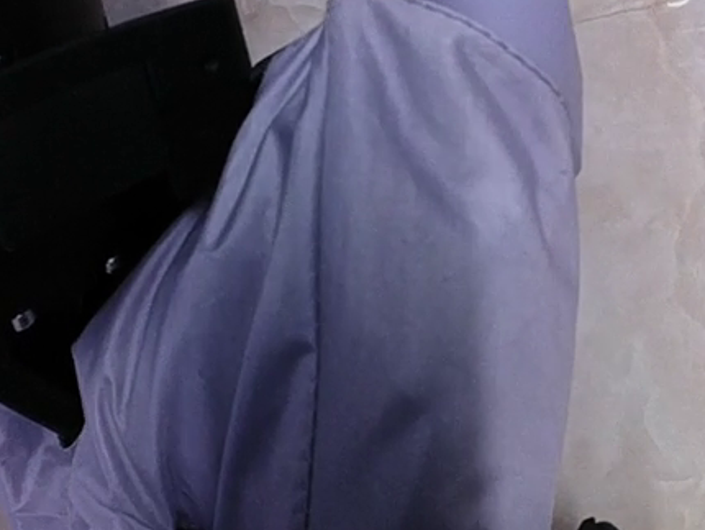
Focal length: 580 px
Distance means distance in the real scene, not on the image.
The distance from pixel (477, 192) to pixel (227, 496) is 6.0 centimeters.
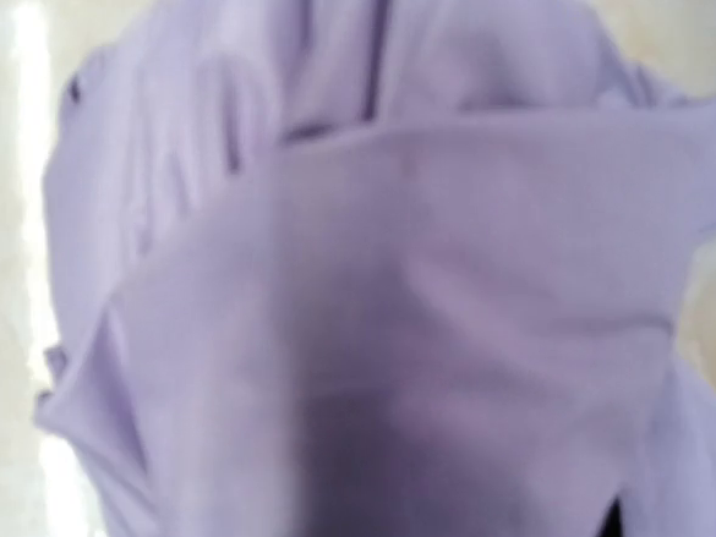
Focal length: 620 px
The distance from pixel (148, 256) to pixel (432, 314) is 5.2 centimeters.
